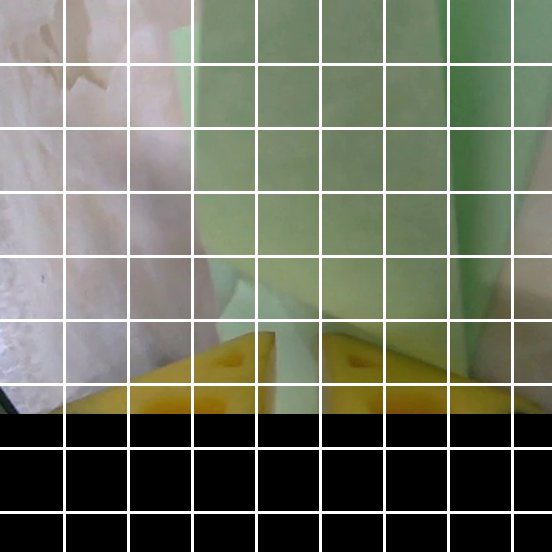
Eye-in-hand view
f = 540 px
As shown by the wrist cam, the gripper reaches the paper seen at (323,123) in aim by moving up.
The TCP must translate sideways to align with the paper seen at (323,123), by 0.3 centimetres to the right.
